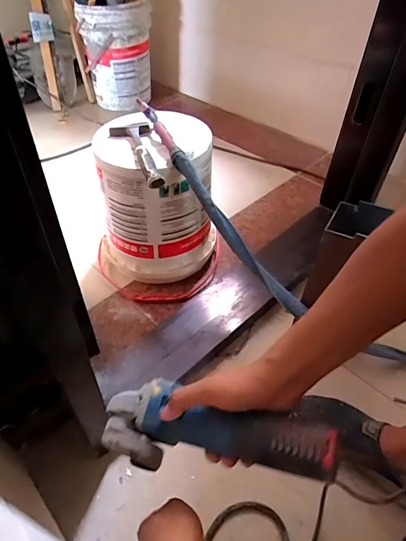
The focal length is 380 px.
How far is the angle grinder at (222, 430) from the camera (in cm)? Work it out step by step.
Edges: (108, 417), (338, 436)
True size ≈ 26.1 cm
Size in pixels = sqrt((338 - 108)^2 + (436 - 417)^2) = 231 px
Distance = focal length * true size / size in pixels = 380 * 26.1 / 231 = 42.9 cm
